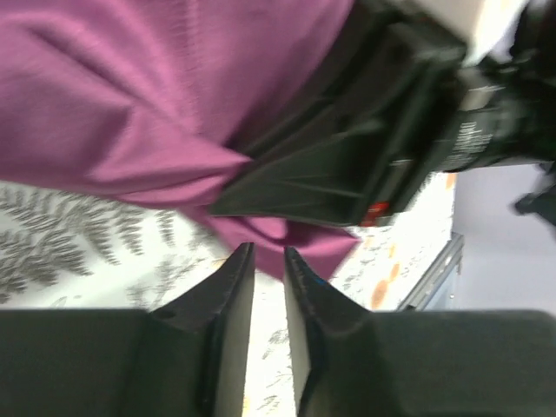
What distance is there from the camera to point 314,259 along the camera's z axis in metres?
0.20

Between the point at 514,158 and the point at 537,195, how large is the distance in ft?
0.07

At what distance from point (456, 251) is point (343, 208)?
0.52 meters

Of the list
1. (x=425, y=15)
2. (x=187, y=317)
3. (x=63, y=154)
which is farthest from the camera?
(x=425, y=15)

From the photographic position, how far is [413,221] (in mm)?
435

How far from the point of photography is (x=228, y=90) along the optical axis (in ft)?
0.61

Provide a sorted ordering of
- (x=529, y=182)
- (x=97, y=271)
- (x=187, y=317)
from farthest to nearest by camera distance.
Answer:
(x=529, y=182) → (x=97, y=271) → (x=187, y=317)

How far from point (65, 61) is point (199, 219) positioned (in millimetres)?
100

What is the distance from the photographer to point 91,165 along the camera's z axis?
0.364ft

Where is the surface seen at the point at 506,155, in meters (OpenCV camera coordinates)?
(0.126, -0.030, 0.181)

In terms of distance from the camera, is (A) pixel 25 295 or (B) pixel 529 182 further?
(B) pixel 529 182

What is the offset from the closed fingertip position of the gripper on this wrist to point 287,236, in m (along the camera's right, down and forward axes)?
(0.011, -0.003, 0.055)

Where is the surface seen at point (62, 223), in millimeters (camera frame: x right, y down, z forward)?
(-90, 5, 146)

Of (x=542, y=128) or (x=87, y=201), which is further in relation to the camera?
(x=542, y=128)

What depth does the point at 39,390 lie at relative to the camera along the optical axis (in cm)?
2.9

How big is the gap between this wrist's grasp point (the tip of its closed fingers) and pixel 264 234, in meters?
0.05

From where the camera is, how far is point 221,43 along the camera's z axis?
0.584 feet

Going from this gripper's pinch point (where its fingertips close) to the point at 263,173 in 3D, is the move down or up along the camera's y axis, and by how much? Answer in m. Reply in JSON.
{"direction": "up", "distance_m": 0.036}

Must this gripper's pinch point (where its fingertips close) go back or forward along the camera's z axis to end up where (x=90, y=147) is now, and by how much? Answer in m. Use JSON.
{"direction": "back", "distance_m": 0.039}

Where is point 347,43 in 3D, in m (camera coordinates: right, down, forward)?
(0.034, -0.075, 0.151)

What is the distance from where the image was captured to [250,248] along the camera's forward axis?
0.456 ft

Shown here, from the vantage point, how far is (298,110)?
16.5 centimetres

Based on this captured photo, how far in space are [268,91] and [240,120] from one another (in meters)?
0.03

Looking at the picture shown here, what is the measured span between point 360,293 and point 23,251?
314mm

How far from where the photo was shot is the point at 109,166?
115mm

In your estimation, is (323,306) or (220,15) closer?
(323,306)

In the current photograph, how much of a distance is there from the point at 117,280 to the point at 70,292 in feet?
0.07
